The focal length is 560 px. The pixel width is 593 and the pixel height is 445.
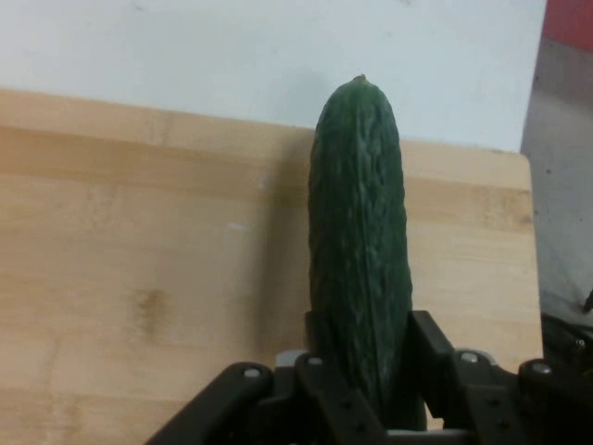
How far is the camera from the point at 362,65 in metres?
0.295

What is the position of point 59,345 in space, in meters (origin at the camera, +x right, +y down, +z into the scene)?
(-0.089, 0.046, 0.212)

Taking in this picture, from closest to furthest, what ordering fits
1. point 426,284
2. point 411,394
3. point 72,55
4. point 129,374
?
point 411,394 < point 129,374 < point 426,284 < point 72,55

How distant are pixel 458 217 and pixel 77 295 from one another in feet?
0.529

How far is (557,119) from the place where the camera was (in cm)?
117.1

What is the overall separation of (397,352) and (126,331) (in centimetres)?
11.1

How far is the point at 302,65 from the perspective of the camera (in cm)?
29.1

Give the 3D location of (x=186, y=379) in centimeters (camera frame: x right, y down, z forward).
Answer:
(-4.2, 6.0, 21.2)

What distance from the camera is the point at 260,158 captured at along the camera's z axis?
0.243 meters

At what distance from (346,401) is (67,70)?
231 mm

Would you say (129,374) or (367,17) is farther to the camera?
(367,17)

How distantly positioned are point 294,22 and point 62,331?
19.0 centimetres

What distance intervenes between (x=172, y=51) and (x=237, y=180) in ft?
0.295

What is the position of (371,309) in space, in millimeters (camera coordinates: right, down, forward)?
(20, 24, 155)

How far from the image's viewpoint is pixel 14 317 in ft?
0.703

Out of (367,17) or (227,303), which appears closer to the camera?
(227,303)

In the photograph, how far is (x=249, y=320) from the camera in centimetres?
22.2

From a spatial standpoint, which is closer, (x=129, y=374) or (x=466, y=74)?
(x=129, y=374)

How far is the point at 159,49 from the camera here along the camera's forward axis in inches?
11.16

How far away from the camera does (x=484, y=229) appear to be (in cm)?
24.9

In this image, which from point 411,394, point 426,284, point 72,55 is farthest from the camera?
point 72,55

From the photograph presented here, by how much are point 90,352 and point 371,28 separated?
0.213 metres

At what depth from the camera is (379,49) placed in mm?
299
